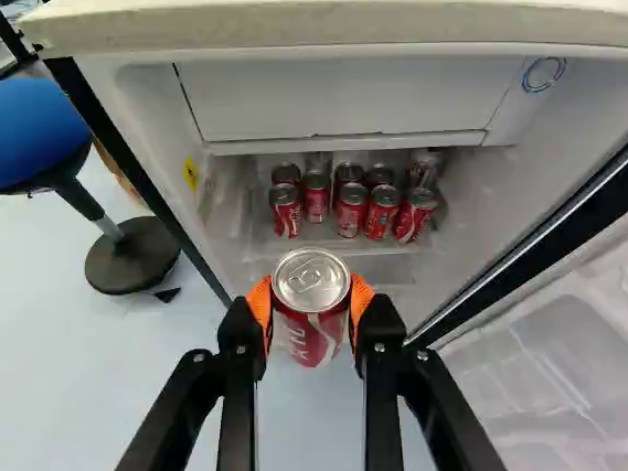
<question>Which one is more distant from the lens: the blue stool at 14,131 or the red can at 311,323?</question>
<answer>blue stool</answer>
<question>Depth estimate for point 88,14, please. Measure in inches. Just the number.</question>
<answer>5.4</answer>
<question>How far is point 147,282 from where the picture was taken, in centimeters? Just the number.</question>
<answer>82.6</answer>
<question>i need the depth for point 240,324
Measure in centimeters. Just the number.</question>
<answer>13.6</answer>
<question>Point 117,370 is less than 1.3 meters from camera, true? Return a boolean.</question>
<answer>True</answer>
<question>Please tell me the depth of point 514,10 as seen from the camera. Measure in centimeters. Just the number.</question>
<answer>14.8</answer>
